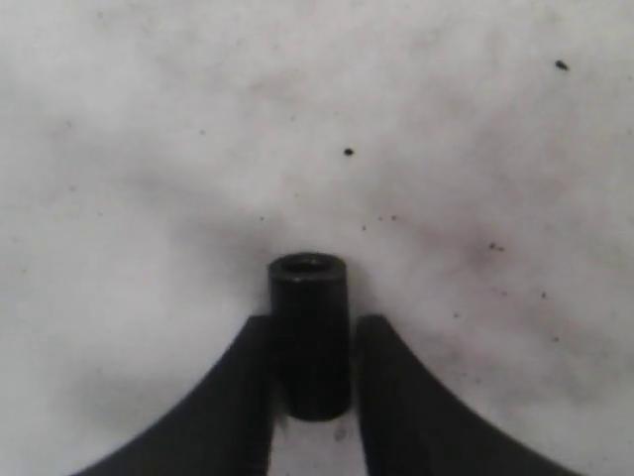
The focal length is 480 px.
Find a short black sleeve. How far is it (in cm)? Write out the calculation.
Location: (308, 292)
Endpoints: (306, 253), (316, 420)
Apparent size = √((316 − 306)² + (420 − 253)²) = 167 px
Actual size ≈ 3.7 cm
Distance = focal length × actual size / apparent size = 480 × 3.7 / 167 = 10.6 cm
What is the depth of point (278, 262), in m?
0.11
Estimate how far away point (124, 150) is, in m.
0.11
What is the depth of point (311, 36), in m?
0.11
